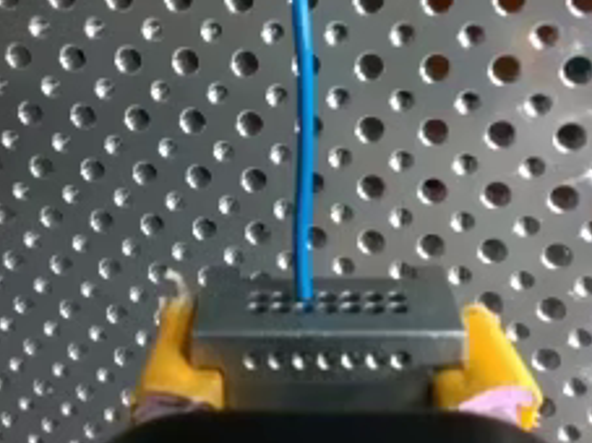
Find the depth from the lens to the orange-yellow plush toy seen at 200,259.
I can't find the orange-yellow plush toy in this picture.

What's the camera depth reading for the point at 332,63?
24.1 cm

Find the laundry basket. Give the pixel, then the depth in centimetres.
This photo doesn't show any laundry basket.

